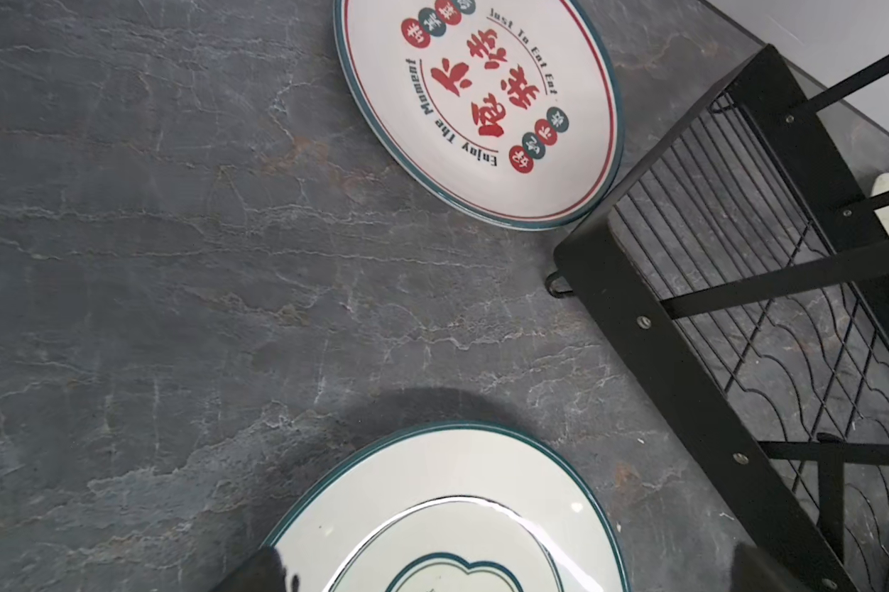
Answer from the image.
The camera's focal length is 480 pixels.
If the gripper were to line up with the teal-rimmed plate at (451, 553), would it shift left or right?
Hmm, left.
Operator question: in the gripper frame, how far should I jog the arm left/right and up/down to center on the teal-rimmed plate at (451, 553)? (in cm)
The sideways and vertical offset from the gripper's axis to the teal-rimmed plate at (451, 553) is 2.8 centimeters left and 12.7 centimeters down.
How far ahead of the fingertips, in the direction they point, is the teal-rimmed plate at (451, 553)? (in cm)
Something like 9.8 centimeters.
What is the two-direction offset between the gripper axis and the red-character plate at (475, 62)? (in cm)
Move the gripper 2.0 centimeters left and 7.4 centimeters up.
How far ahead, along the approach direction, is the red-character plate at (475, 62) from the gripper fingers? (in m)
0.281 meters.
